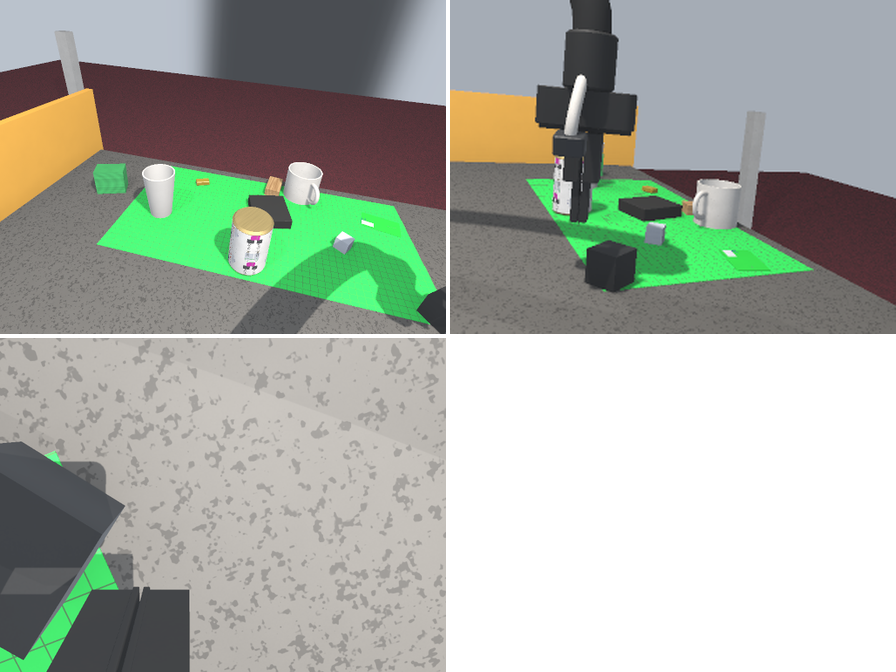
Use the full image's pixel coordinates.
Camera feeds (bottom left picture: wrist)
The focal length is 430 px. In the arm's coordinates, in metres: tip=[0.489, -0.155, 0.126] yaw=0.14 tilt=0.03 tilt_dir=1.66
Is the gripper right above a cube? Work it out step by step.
Cube: at (3, 542)
Spot straight below the gripper: (162, 542)
Gap right in the image ≈ -0.042 m
Gap up in the image ≈ 0.012 m
Image right, in the arm's axes = (cos(yaw), sin(yaw)) = (cos(0.14), sin(0.14)) = (0.990, 0.140)
Image up, in the arm's axes = (-sin(yaw), cos(yaw)) = (-0.140, 0.990)
Move = gap right × image right + gap up × image up = -0.042 × (0.990, 0.140) + 0.012 × (-0.140, 0.990) = (-0.043, 0.006) m
New position = tip + move = (0.489, -0.155) + (-0.043, 0.006) = (0.446, -0.149) m
Length of the move = √((-0.043)² + 0.006²) = 0.043 m
Lined up (within 0.02 m)? 0.043 ≥ 0.02, so no
